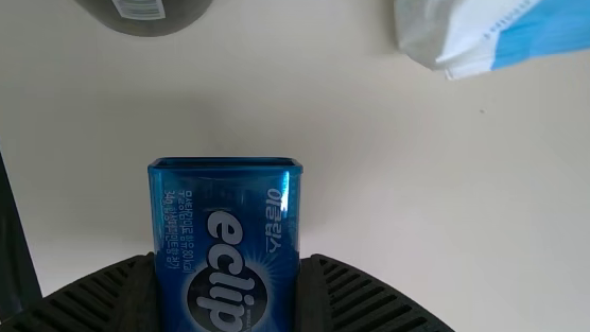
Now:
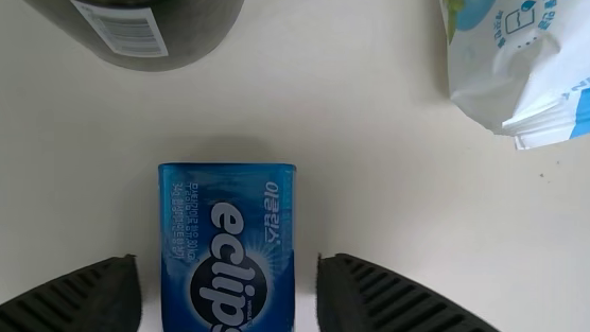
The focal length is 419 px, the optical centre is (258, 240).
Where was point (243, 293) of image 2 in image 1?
moved
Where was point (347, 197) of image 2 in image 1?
[319, 137]
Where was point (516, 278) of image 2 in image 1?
[466, 200]
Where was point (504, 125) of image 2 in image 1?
[438, 62]
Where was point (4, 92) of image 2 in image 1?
[29, 59]
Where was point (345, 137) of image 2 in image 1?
[315, 86]
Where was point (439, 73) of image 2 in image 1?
[391, 29]
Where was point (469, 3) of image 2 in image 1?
out of view
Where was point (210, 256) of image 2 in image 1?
moved
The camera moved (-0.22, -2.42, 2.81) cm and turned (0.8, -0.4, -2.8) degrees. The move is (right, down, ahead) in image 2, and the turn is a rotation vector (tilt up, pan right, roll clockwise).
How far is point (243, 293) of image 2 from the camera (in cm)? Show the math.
In image 1: it moved, so can't triangulate
Depth ≈ 10.6 cm
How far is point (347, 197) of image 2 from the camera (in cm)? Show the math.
In image 1: (319, 137)
Lens distortion: small
With the camera's turn undone = (319, 137) rotated by (-0.8, 0.4, 2.8) degrees = (327, 146)
Disparity in y = 146 − 197 = -51 px
Pixels from centre = 146 − 240 = -94 px
Depth = (focal length × move down − pixels from centre × move ahead) / disparity = (419 × (-2.42) − (-94) × 2.81) / (-51) = (-1013.98 − (-264.14)) / (-51) = -749.84 / (-51) = 14.7 cm
